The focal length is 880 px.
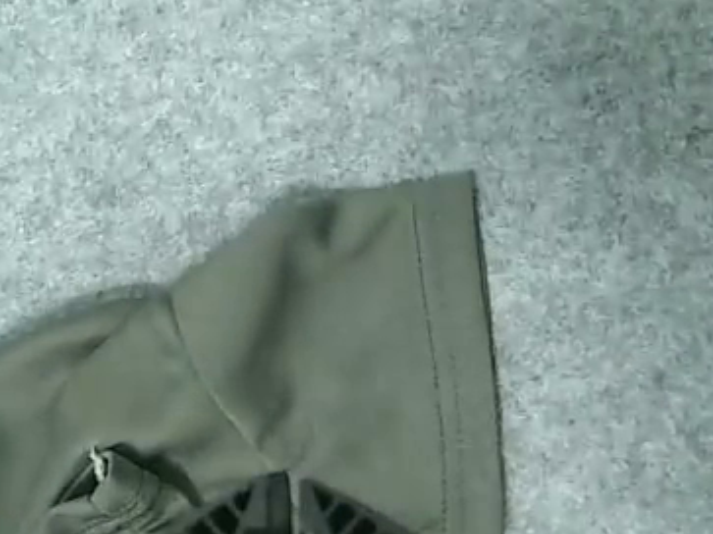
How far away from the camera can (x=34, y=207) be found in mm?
292

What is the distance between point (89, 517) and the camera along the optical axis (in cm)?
24.4

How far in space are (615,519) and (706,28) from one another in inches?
5.53

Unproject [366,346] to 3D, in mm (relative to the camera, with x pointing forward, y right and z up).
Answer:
(262, 3, -24)

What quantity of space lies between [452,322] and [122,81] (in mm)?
130

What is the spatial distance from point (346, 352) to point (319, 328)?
1.1 cm

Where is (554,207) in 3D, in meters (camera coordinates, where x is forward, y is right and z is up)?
(0.261, 0.057, 0.017)

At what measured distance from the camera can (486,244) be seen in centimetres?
26.3

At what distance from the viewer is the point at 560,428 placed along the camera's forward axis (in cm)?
25.6

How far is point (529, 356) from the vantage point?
25.9 centimetres

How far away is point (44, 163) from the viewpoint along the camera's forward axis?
0.958 feet

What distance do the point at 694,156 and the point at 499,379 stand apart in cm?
8.3

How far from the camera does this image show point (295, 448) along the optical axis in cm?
25.9

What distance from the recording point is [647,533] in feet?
0.821

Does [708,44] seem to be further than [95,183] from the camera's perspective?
No

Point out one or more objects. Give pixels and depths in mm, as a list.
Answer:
- olive shirt [309,348]: 262 mm
